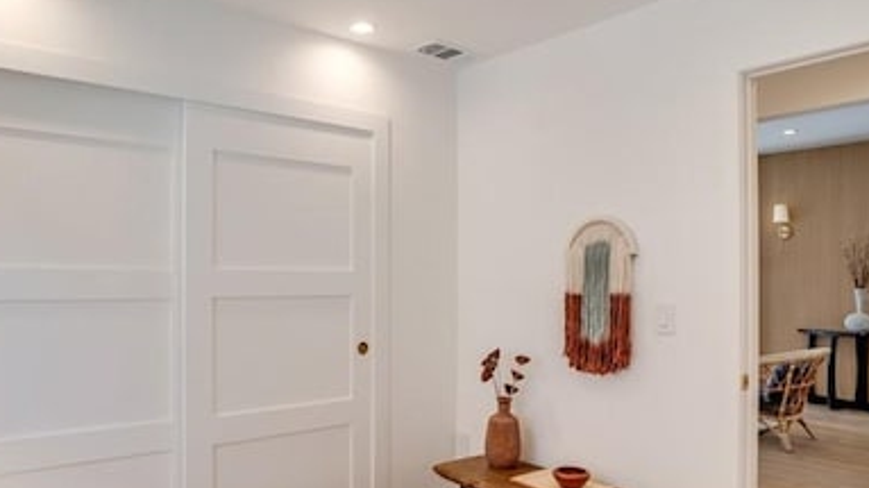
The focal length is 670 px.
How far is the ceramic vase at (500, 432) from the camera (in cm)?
318.9
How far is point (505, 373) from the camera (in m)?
3.37
